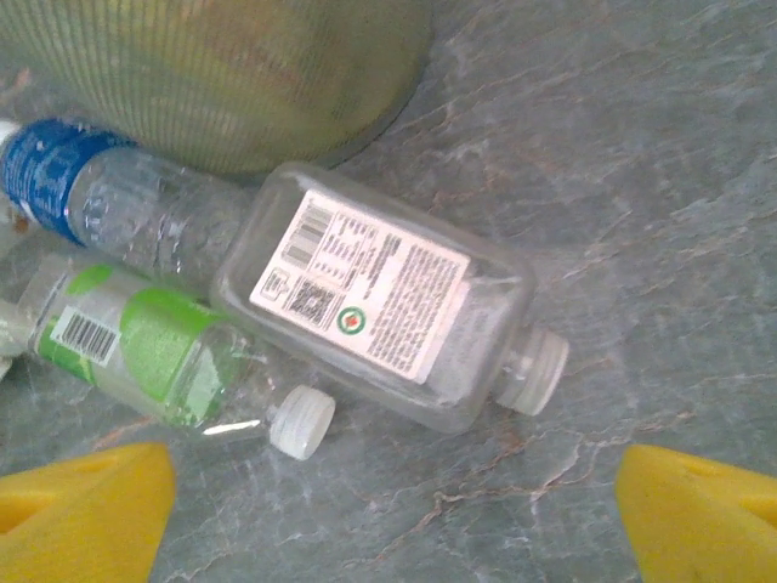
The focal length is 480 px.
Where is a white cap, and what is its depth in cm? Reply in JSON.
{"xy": [304, 418], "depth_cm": 21.5}
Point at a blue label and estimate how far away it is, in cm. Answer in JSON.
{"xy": [44, 158], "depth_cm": 23.4}
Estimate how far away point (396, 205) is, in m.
0.23
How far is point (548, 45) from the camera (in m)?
0.28
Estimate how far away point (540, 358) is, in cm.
20.6
